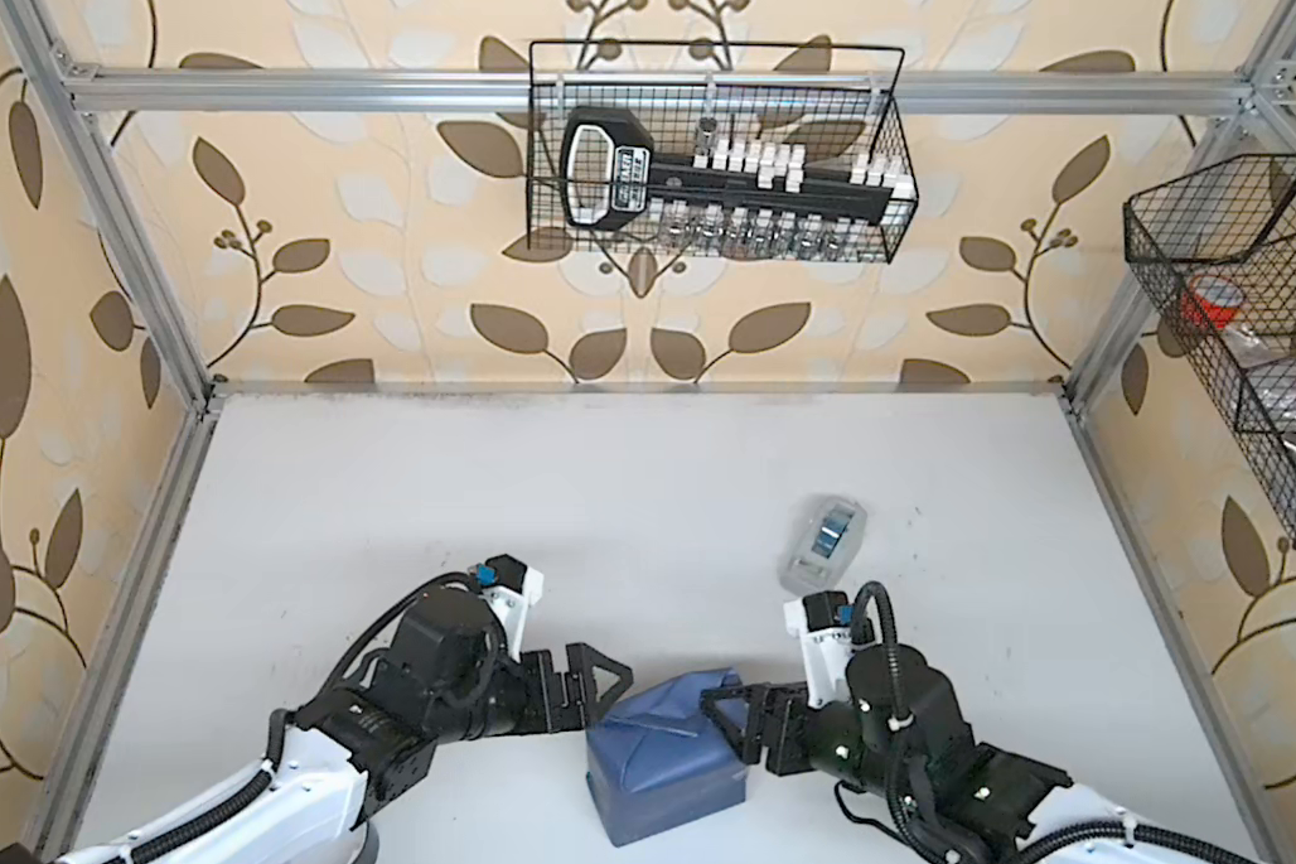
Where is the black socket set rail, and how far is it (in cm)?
(726, 189), 85.5 cm
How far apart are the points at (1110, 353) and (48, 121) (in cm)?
126.1
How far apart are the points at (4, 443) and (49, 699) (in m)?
0.272
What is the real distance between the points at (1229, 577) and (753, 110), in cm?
70.9
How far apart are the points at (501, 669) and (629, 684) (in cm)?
12.0
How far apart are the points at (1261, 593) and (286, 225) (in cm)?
112.2
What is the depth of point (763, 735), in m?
0.742
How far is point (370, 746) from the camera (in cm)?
61.0
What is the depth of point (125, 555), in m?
1.123
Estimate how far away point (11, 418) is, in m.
0.896
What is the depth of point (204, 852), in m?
0.493
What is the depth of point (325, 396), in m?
1.226
